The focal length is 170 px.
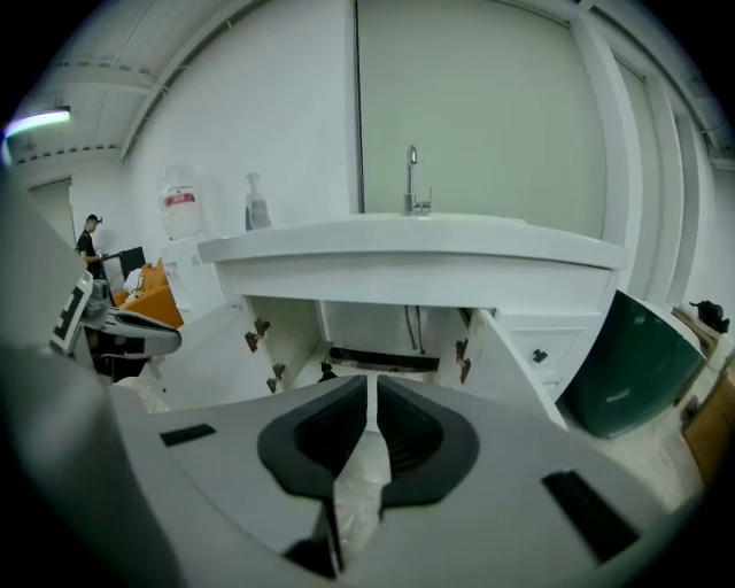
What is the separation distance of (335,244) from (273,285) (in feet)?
0.613

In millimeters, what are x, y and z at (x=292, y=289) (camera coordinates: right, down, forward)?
(-159, -6, 337)

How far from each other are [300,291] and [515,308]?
1.339 ft

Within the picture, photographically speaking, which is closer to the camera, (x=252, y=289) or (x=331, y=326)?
(x=252, y=289)

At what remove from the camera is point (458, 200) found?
2.347 ft

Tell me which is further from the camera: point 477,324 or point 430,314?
point 430,314

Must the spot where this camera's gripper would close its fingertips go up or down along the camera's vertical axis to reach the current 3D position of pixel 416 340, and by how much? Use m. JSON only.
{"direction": "down", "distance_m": 0.181}

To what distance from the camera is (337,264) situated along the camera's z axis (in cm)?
29.4

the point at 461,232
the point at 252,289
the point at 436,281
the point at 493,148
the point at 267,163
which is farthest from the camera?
the point at 267,163

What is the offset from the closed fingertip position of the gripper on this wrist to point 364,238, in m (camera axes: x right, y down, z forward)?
(-0.001, -0.132, 0.138)

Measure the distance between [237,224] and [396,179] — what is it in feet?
3.073

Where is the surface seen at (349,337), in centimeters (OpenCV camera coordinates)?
(-11.6, 25.2, 97.0)

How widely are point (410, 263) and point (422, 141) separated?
77.4 cm

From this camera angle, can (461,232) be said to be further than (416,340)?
No

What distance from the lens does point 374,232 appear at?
23.8cm

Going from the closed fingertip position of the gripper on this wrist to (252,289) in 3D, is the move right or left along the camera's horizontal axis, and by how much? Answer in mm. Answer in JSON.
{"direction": "left", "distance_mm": 271}

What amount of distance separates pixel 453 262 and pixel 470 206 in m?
0.682

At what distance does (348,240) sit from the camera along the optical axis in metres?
0.249

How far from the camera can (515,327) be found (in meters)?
0.264

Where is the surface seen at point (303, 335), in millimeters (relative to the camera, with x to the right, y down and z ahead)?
(-303, 197, 754)

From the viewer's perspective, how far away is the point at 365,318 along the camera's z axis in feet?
2.949

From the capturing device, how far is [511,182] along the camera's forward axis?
0.612 metres

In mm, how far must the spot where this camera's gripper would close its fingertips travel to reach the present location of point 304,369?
767

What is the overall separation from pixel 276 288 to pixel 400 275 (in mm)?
259

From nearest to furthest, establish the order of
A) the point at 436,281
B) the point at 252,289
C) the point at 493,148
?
the point at 436,281 → the point at 252,289 → the point at 493,148

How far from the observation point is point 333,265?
0.296m

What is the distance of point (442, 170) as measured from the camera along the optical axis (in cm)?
67.7
